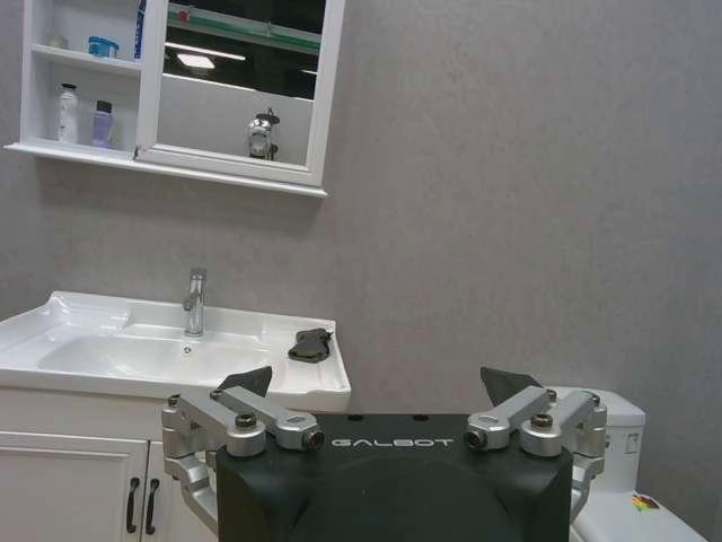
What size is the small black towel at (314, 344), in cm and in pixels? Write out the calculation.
Actual span ≈ 8.5 cm
Edge pixels: (294, 343), (328, 346)
Span in the image = √((328 − 294)² + (346 − 343)²) = 34 px
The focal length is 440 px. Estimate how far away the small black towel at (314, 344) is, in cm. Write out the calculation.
Depth = focal length × actual span ÷ span in the image = 440 × 8.5 ÷ 34 = 110.0 cm
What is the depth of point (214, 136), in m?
1.08
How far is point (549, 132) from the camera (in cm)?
122.8
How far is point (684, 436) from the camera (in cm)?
145.2
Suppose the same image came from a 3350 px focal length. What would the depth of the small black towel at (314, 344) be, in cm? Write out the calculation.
Depth = focal length × actual span ÷ span in the image = 3350 × 8.5 ÷ 34 = 837.5 cm
